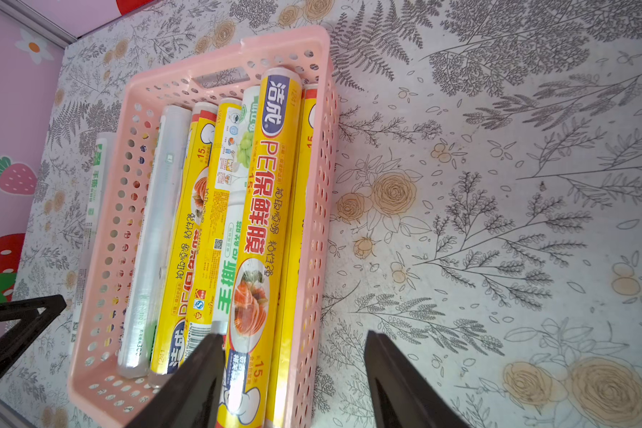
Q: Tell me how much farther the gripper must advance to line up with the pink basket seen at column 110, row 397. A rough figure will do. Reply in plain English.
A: 8 centimetres ahead.
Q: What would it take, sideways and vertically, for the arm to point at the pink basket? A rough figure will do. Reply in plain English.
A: That's 19 centimetres left and 18 centimetres down.
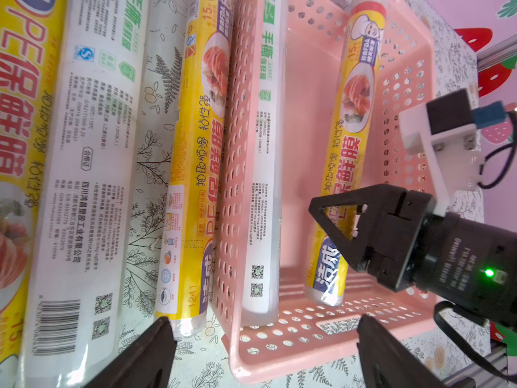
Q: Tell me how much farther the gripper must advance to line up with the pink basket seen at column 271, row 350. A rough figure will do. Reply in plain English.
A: 3 centimetres ahead.
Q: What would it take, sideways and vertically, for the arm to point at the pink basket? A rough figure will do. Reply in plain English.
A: That's 0 centimetres right and 7 centimetres down.
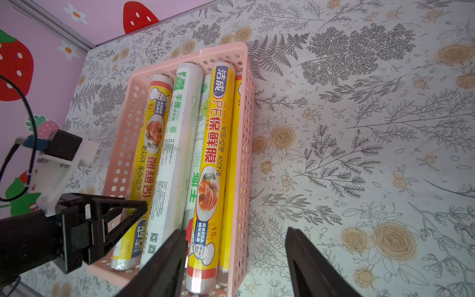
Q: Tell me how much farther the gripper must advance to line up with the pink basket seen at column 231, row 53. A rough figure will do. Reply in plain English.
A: 24 centimetres ahead.
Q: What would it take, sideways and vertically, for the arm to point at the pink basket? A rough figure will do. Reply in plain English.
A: That's 1 centimetre left and 9 centimetres up.
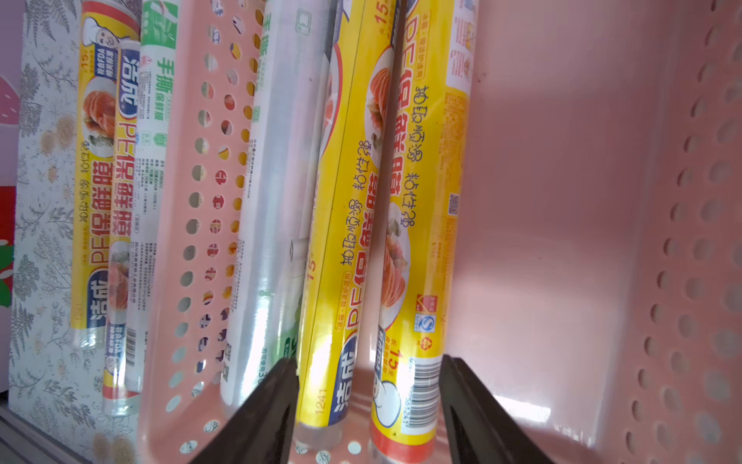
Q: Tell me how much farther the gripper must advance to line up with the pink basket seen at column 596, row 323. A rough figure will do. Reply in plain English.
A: 5 centimetres ahead.
